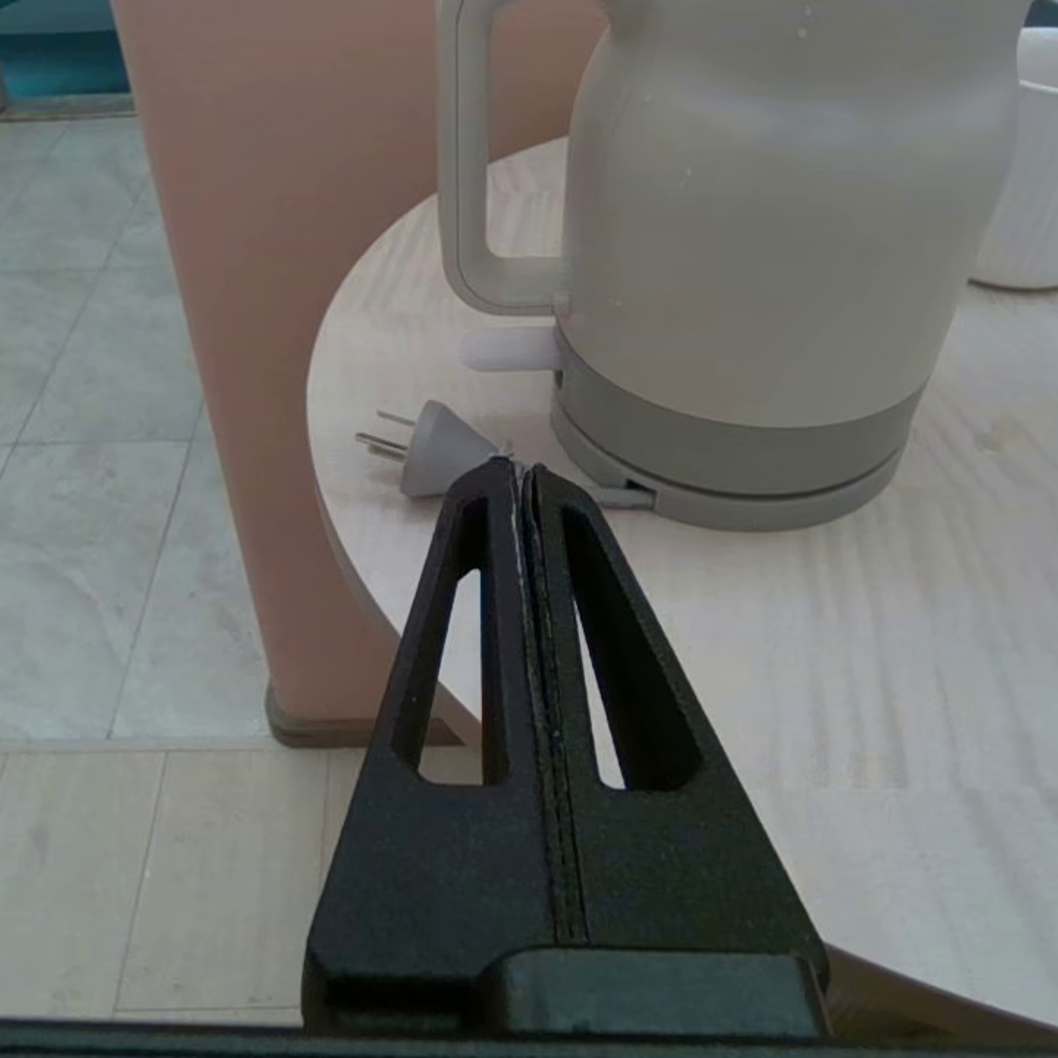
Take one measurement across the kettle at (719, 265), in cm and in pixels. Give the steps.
Physical size ≈ 16.2 cm
Edge pixels: (445, 265), (972, 265)
Size in pixels = 972 − 445 = 527 px
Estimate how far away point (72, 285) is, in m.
1.930
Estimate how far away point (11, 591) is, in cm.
133.4
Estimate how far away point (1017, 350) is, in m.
0.416
